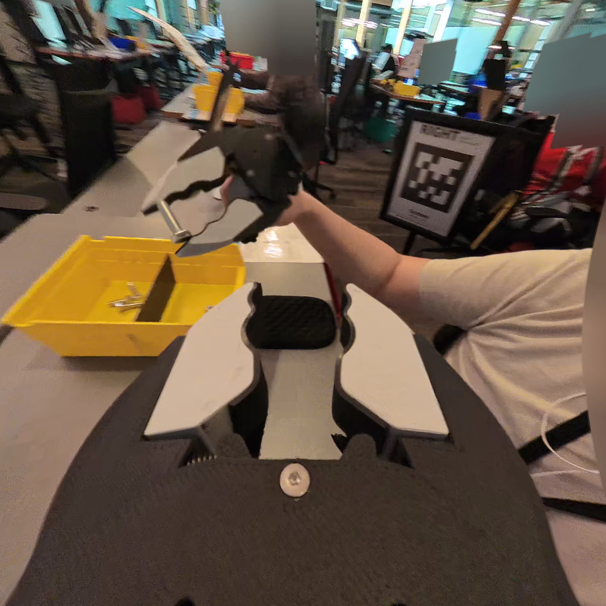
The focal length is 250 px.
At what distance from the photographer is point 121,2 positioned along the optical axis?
3.83 metres

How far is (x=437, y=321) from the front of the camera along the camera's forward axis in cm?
40.5

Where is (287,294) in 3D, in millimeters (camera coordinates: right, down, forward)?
(-36, -20, 575)

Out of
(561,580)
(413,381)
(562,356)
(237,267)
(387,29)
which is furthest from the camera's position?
(387,29)

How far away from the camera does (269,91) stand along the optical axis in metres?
1.74

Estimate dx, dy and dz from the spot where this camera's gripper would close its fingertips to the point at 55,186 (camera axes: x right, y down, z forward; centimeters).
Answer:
(-121.1, -56.2, 110.1)

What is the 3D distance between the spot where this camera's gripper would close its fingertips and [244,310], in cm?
4.7

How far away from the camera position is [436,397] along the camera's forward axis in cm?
7.0

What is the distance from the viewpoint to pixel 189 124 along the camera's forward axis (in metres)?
1.54

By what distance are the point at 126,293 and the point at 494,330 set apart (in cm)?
63.5

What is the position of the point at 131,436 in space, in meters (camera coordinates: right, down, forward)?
(-0.042, 0.032, 0.061)

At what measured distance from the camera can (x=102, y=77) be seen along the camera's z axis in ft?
3.13

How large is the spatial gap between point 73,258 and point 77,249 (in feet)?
0.07

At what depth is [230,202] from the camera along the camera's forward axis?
0.25 metres

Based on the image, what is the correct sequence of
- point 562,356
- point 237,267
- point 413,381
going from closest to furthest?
point 413,381 < point 562,356 < point 237,267

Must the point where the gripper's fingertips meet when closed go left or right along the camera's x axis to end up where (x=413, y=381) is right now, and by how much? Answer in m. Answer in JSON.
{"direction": "right", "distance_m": 0.033}

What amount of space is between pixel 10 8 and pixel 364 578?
5.15 meters

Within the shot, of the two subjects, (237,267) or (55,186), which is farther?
(55,186)

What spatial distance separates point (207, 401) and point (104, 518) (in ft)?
0.09

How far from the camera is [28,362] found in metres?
0.40

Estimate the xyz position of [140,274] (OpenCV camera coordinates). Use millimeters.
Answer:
(-340, -60, 532)

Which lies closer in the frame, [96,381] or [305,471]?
[305,471]

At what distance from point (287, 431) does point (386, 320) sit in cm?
33.1

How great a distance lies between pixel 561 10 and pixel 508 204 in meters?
6.14

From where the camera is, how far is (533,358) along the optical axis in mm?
266

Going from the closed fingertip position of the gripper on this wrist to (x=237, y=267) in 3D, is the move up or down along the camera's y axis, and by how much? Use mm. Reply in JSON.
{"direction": "up", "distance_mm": 66}

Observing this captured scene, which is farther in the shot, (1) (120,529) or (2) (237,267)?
(2) (237,267)
